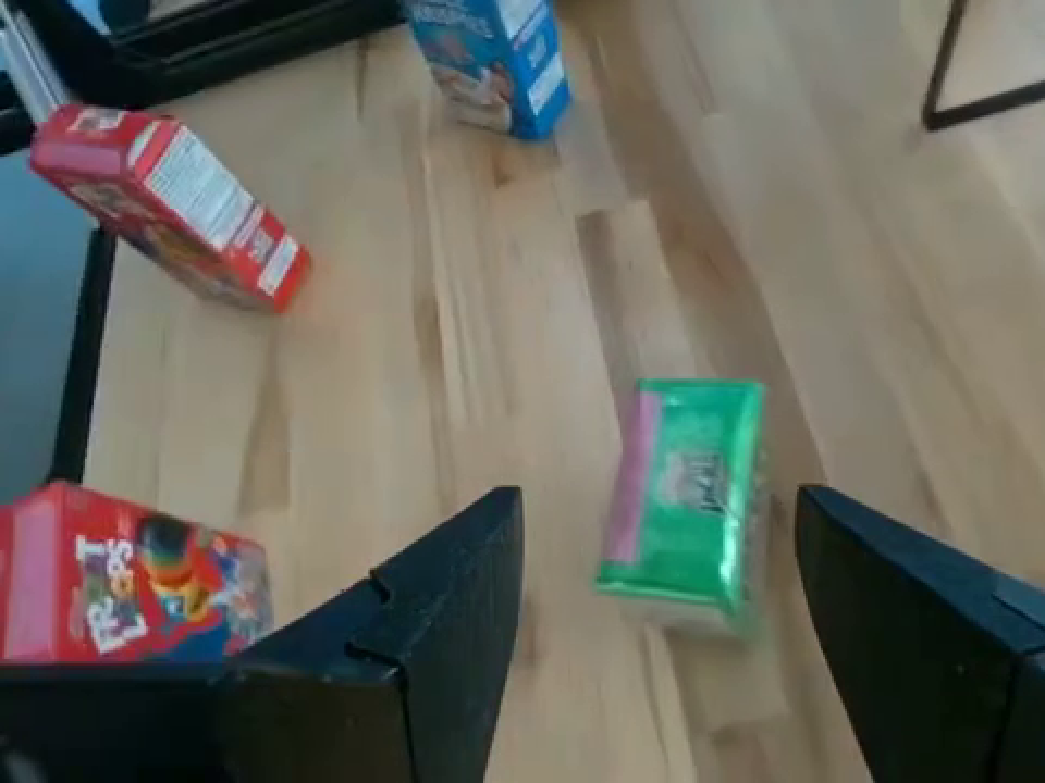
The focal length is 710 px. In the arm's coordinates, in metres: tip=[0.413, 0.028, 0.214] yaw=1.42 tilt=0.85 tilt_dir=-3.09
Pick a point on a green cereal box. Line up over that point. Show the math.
Green cereal box: pixel (682, 553)
Spot straight below the gripper: (719, 619)
Offset right in the picture ~ -0.009 m
Offset up in the picture ~ 0.018 m
Picture right, in the arm's axes = (cos(yaw), sin(yaw)) = (cos(1.42), sin(1.42)) = (0.150, 0.989)
Picture up, in the arm's axes = (-sin(yaw), cos(yaw)) = (-0.989, 0.150)
Move = offset right * picture right + offset up * picture up = -0.009 * (0.150, 0.989) + 0.018 * (-0.989, 0.150) = (-0.019, -0.006) m
Goal = tip + move = (0.413, 0.028) + (-0.019, -0.006) = (0.394, 0.022) m
Distance to move = sqrt((-0.019)**2 + (-0.006)**2) = 0.01992 m
Lined up before moving (within 0.02 m)? 0.01992 < 0.02, so yes
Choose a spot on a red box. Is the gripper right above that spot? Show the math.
Red box: pixel (131, 164)
Spot straight below the gripper: (719, 619)
Offset right in the picture ~ -0.255 m
Offset up in the picture ~ 0.207 m
Picture right, in the arm's axes = (cos(yaw), sin(yaw)) = (cos(1.42), sin(1.42)) = (0.150, 0.989)
Picture up, in the arm's axes = (-sin(yaw), cos(yaw)) = (-0.989, 0.150)
Move = offset right * picture right + offset up * picture up = -0.255 * (0.150, 0.989) + 0.207 * (-0.989, 0.150) = (-0.243, -0.221) m
Goal = tip + move = (0.413, 0.028) + (-0.243, -0.221) = (0.170, -0.193) m
Distance to move = sqrt((-0.243)**2 + (-0.221)**2) = 0.328 m
Lined up (within 0.02 m)? 0.328 >= 0.02, so no
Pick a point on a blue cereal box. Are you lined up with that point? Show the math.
Blue cereal box: pixel (488, 40)
Spot straight below the gripper: (719, 619)
Offset right in the picture ~ -0.105 m
Offset up in the picture ~ 0.311 m
Picture right, in the arm's axes = (cos(yaw), sin(yaw)) = (cos(1.42), sin(1.42)) = (0.150, 0.989)
Picture up, in the arm's axes = (-sin(yaw), cos(yaw)) = (-0.989, 0.150)
Move = offset right * picture right + offset up * picture up = -0.105 * (0.150, 0.989) + 0.311 * (-0.989, 0.150) = (-0.323, -0.057) m
Goal = tip + move = (0.413, 0.028) + (-0.323, -0.057) = (0.090, -0.029) m
Distance to move = sqrt((-0.323)**2 + (-0.057)**2) = 0.328 m
Lined up (within 0.02 m)? 0.328 >= 0.02, so no
